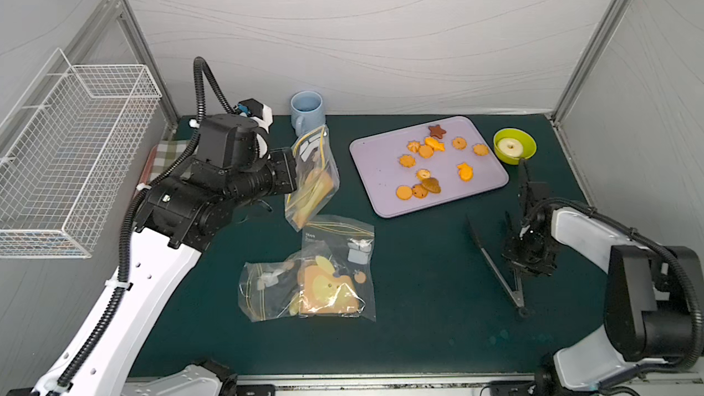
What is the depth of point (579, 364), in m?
0.608
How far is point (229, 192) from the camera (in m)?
0.510
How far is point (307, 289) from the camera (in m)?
0.855
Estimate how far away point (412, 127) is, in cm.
116.1
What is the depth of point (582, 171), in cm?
118.0
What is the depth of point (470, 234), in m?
0.977
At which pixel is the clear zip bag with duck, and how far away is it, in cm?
(312, 282), 86.1 cm
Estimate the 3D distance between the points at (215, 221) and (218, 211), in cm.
1.2
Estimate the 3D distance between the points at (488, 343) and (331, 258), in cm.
36.6
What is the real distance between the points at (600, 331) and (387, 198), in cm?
57.7
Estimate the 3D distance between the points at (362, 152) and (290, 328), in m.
0.493
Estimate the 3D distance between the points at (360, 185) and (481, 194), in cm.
31.2
